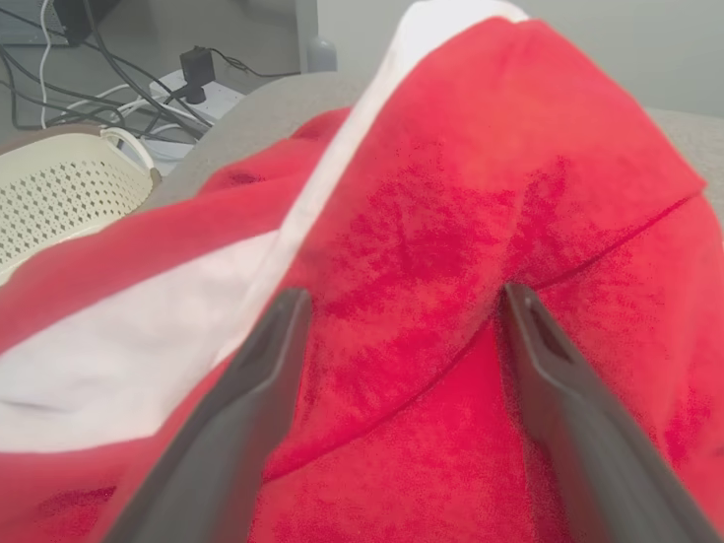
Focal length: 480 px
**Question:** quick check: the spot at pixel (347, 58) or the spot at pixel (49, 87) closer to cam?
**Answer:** The spot at pixel (347, 58)

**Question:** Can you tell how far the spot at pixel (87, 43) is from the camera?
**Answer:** Approx. 122.9 cm

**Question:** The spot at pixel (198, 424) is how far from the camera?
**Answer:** Approx. 7.5 cm

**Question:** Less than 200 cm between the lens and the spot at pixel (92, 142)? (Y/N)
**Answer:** Y

